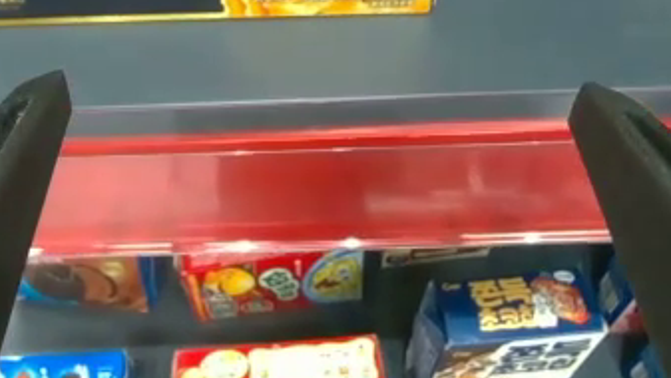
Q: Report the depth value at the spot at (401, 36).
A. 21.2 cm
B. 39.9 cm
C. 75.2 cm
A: A
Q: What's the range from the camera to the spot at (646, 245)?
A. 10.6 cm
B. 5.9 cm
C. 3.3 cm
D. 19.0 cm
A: A
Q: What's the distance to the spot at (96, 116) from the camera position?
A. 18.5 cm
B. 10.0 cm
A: A
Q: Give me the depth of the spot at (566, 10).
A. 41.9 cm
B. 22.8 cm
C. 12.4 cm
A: B
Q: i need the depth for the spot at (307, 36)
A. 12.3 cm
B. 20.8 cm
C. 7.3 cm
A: B
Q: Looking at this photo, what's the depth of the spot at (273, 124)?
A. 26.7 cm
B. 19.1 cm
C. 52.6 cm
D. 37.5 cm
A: B
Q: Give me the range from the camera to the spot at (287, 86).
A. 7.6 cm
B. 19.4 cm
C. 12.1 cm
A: B
